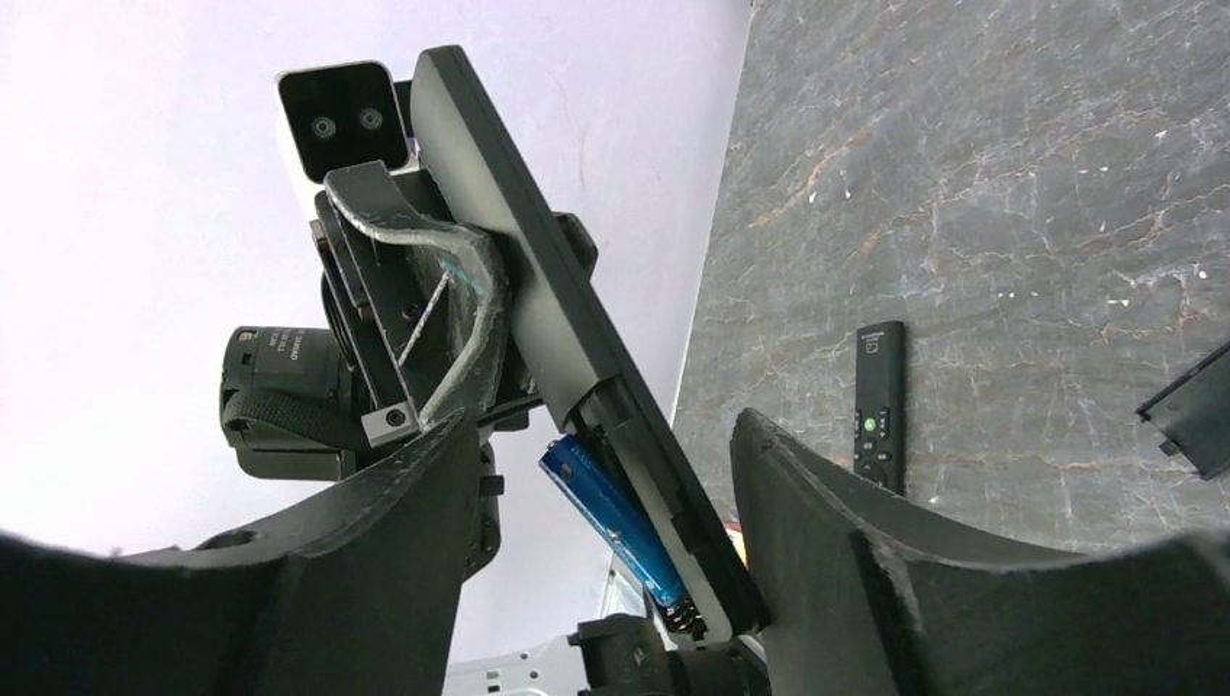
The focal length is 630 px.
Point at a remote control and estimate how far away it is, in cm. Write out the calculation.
Pixel: (882, 337)
Edges: (857, 407), (904, 408)
Span in pixels = √((904 − 857)² + (408 − 407)²) = 47 px
Physical span ≈ 3.1 cm
Depth = focal length × physical span / span in pixels = 630 × 3.1 / 47 = 41.6 cm
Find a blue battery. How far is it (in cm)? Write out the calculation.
Pixel: (570, 464)
Edges: (552, 443), (683, 598)
Span in pixels = √((683 − 552)² + (598 − 443)²) = 203 px
Physical span ≈ 4.3 cm
Depth = focal length × physical span / span in pixels = 630 × 4.3 / 203 = 13.3 cm
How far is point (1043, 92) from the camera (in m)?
0.368
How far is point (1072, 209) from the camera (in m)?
0.339
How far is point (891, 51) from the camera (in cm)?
49.9
